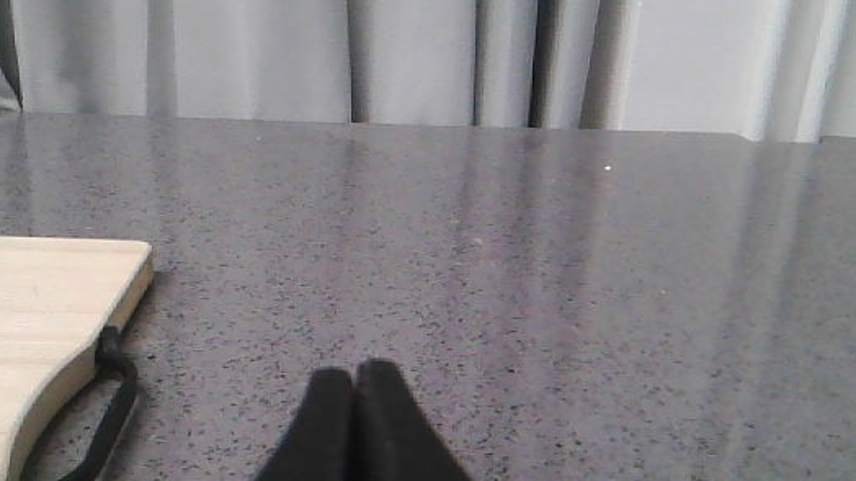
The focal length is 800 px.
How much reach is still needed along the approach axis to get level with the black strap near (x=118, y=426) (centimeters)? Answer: 13.3 cm in the pointing direction.
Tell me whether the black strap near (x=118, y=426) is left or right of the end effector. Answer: Should be left.
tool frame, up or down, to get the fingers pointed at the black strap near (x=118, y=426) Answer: Shift down.
